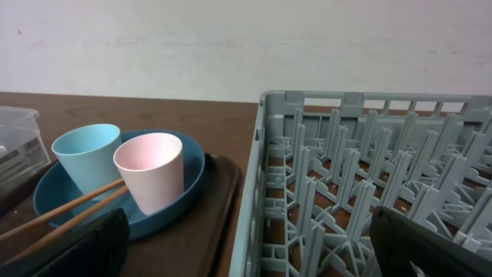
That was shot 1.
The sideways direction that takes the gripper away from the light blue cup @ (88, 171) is right.
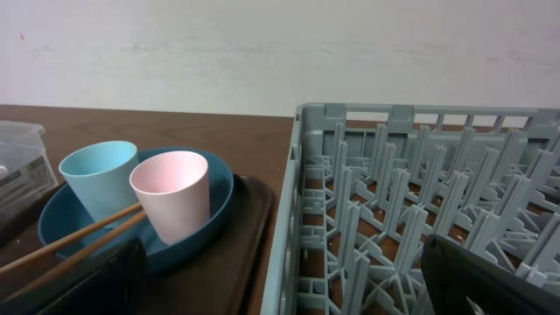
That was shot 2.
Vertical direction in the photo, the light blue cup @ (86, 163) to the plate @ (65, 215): down.
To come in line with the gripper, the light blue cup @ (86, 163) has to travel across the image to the right.
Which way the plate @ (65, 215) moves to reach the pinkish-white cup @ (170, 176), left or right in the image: right.
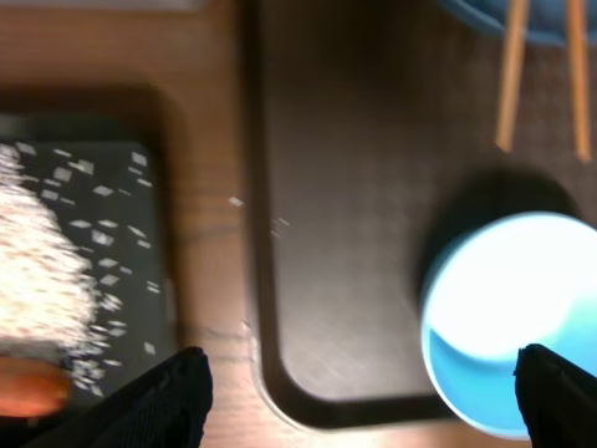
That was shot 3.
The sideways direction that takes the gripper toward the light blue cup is right.
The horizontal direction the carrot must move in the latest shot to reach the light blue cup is right.
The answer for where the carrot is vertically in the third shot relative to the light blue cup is down.
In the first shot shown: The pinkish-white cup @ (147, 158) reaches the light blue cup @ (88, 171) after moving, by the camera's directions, 63mm left, 15mm down and 22mm back.
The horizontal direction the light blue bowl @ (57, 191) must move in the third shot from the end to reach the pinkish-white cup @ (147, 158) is right.
